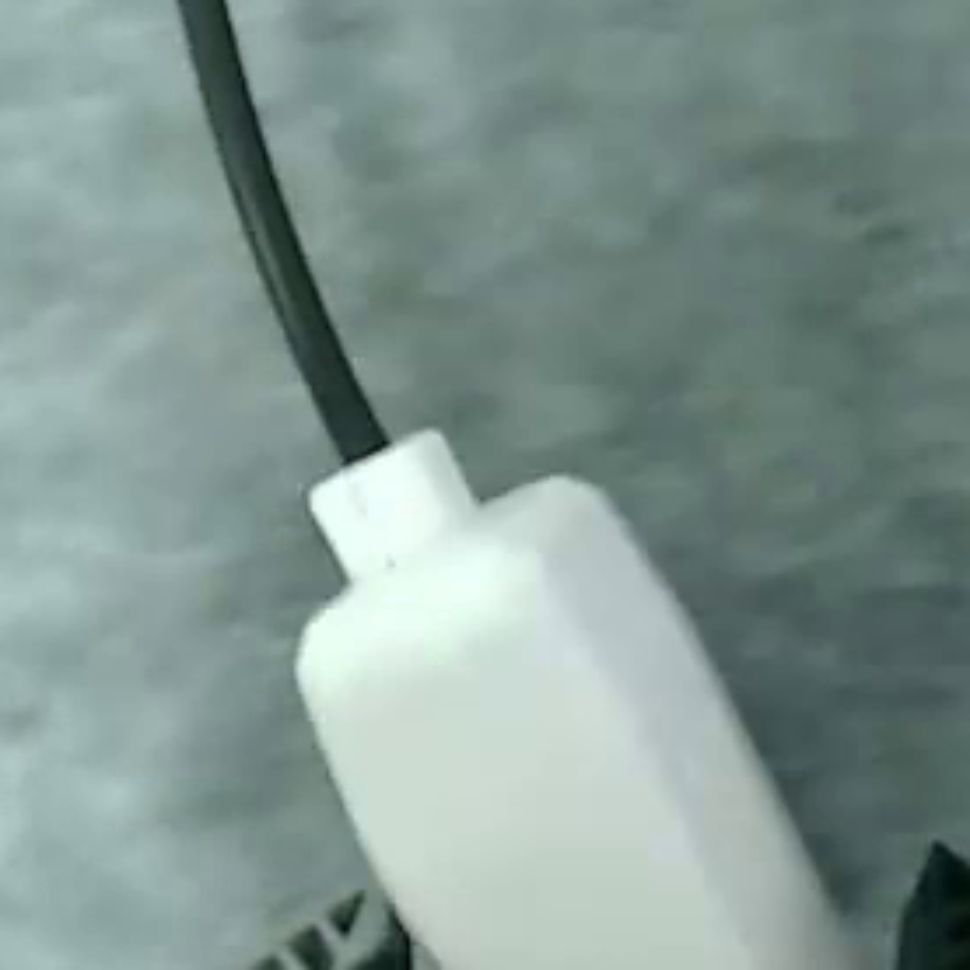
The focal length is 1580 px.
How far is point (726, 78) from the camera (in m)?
0.126
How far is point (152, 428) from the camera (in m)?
0.133
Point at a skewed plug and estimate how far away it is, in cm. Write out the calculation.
Pixel: (555, 807)
Edges: (402, 913), (746, 741)
Apparent size = √((746 - 402)² + (913 - 741)²) = 385 px
True size ≈ 2.8 cm
Distance from the camera = focal length · true size / apparent size = 1580 · 2.8 / 385 = 11.5 cm
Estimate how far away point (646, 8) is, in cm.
12.6
